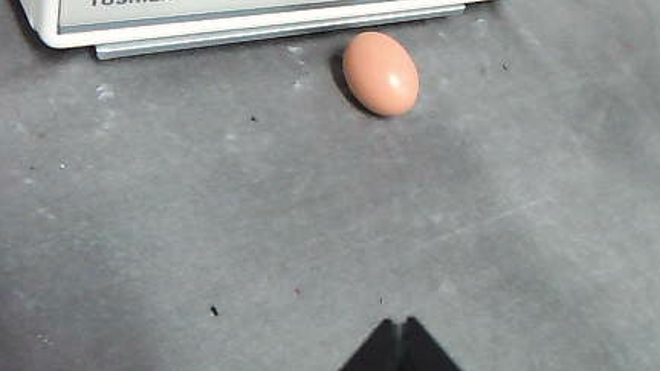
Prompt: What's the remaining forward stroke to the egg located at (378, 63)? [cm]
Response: About 32.0 cm.

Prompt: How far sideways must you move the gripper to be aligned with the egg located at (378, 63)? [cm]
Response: 1.5 cm to the left.

